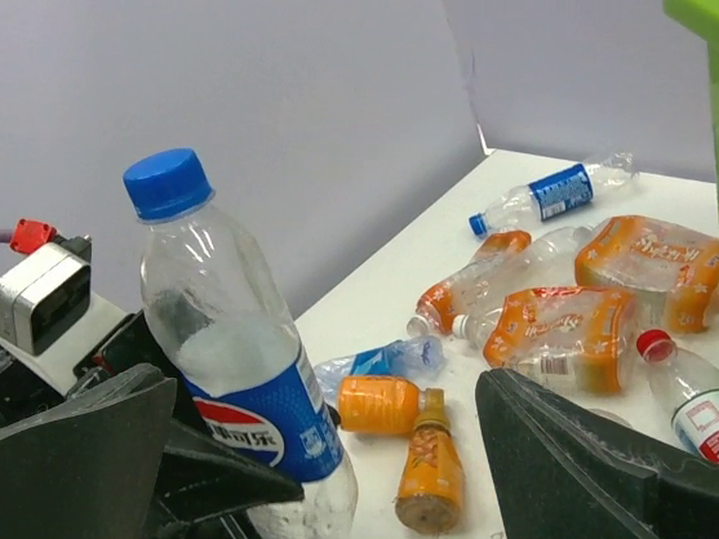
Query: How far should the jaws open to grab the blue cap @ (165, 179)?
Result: From the image, the width of the blue cap @ (165, 179) is estimated at 28 mm.
